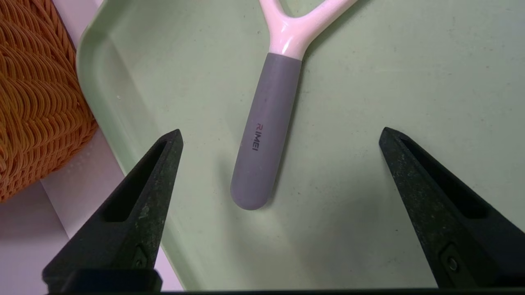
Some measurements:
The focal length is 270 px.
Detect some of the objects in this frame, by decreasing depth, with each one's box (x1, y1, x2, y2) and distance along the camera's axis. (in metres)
- brown wicker basket: [0, 0, 97, 201]; 0.165 m
- light green tray: [78, 0, 525, 290]; 0.108 m

